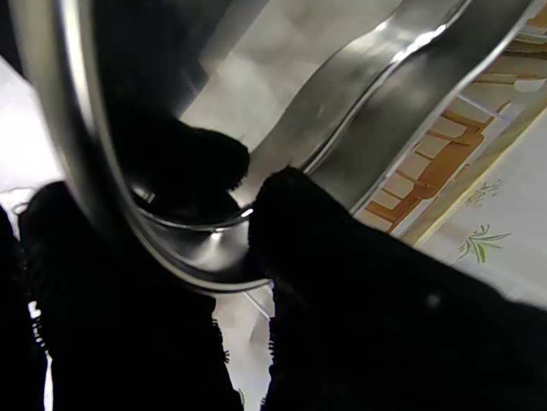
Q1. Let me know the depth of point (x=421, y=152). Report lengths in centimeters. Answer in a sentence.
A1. It's about 93.0 cm away.

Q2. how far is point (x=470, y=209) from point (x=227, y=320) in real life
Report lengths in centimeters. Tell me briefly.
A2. Somewhere around 51.2 cm.

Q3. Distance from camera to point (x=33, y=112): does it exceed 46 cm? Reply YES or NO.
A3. NO

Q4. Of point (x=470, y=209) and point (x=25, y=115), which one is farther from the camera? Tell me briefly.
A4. Point (x=470, y=209), I'd say.

